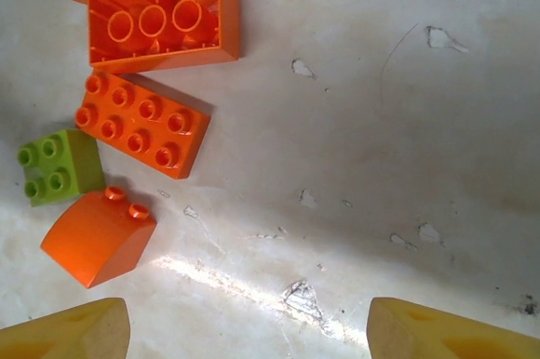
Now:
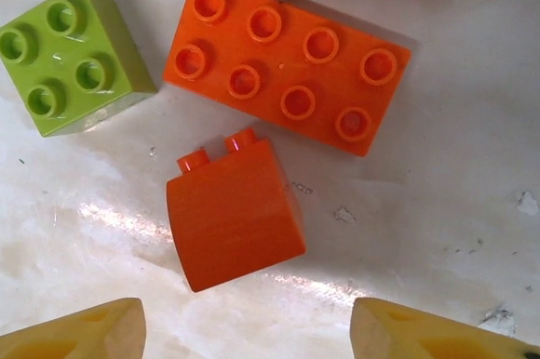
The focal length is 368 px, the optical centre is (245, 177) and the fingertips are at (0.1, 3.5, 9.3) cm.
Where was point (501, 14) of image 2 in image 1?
[267, 71]
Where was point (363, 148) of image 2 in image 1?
[175, 172]
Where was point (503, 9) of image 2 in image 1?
[268, 68]
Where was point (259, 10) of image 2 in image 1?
[117, 89]
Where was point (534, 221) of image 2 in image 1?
[314, 212]
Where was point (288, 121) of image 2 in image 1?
[130, 153]
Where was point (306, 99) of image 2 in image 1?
[139, 141]
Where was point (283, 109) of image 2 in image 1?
[127, 146]
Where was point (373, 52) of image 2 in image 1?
[172, 114]
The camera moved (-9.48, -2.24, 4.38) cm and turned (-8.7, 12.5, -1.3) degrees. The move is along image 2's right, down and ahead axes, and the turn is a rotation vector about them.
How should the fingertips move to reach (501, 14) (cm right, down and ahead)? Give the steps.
Match in image 1: (267, 71)
Lens distortion: small
Corrected for the turn = (267, 71) rotated by (8.7, -12.5, 1.3) degrees = (188, 5)
Shift in x = 188 - 501 = -313 px
Pixels from centre = 188 - 245 = -57 px
Depth = (focal length * move right - pixels from centre * move ahead) / shift = (368 * (-9.48) - (-57) * 4.38) / (-313) = (-3488.64 - (-249.66)) / (-313) = -3238.98 / (-313) = 10.3 cm
Right of the camera = (x - centre x) * depth / focal length = (501 - 245) * 10.3 / 368 = 7.2 cm
Down from the camera = (y - centre y) * depth / focal length = (14 - 177) * 10.3 / 368 = -4.6 cm
From the fingertips = (right, down, depth) - fingertips = (7.2, -4.6, 10.3) - (0.1, 3.5, 9.3) = (7.1, -8.1, 1.0) cm
Between the fingers? no
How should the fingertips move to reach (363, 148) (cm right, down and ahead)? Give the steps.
Match in image 1: (175, 172)
Lens distortion: small
Corrected for the turn = (175, 172) rotated by (8.7, -12.5, 1.3) degrees = (86, 110)
Shift in x = 86 - 363 = -277 px
Pixels from centre = 86 - 245 = -159 px
Depth = (focal length * move right - pixels from centre * move ahead) / shift = (368 * (-9.48) - (-159) * 4.38) / (-277) = (-3488.64 - (-696.42)) / (-277) = -2792.22 / (-277) = 10.1 cm
Right of the camera = (x - centre x) * depth / focal length = (363 - 245) * 10.1 / 368 = 3.2 cm
Down from the camera = (y - centre y) * depth / focal length = (148 - 177) * 10.1 / 368 = -0.8 cm
From the fingertips = (right, down, depth) - fingertips = (3.2, -0.8, 10.1) - (0.1, 3.5, 9.3) = (3.1, -4.3, 0.8) cm
Between the fingers? no
